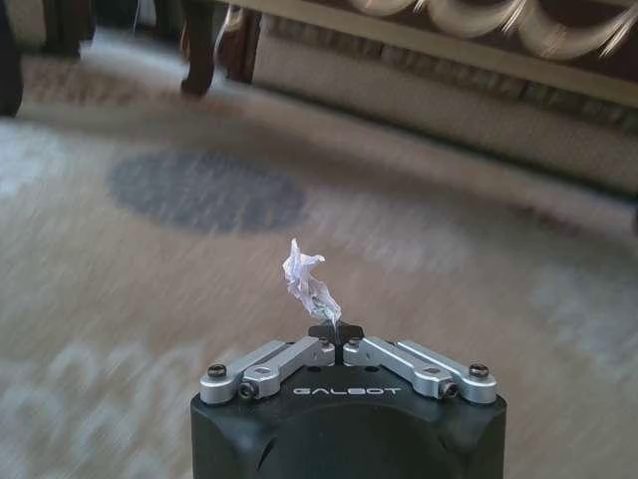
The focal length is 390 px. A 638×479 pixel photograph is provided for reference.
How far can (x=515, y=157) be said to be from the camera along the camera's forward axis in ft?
5.120

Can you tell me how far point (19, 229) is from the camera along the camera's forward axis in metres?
0.482

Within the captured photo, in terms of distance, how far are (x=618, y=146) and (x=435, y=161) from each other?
0.716 metres

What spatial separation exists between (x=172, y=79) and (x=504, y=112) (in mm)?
1319

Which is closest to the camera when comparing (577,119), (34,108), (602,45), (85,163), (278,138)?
(602,45)

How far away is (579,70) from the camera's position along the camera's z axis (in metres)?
0.457

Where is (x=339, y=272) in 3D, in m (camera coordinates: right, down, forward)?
(0.036, 0.044, 0.565)

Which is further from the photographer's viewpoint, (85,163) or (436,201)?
(436,201)

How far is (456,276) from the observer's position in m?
0.638

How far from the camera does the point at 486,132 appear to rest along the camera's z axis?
1552mm

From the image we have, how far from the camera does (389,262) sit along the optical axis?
62.7 centimetres

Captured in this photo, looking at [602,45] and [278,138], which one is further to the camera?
[278,138]

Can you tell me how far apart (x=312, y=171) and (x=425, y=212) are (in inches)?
11.12

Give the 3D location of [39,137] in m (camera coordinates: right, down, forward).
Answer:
(-0.530, -0.202, 0.746)

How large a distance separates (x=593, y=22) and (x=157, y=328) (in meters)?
0.579

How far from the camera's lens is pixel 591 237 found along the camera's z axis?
1.002 m

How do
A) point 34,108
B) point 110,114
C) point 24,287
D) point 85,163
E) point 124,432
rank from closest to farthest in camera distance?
point 124,432 → point 24,287 → point 85,163 → point 34,108 → point 110,114

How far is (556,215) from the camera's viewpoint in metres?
1.107

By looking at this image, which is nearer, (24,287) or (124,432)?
(124,432)

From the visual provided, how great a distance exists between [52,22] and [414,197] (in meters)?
1.353

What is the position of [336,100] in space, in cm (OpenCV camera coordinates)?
(9.5, -61.3, 168.4)

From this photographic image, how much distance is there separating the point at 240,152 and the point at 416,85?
942mm

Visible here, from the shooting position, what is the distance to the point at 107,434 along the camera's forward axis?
0.289 m
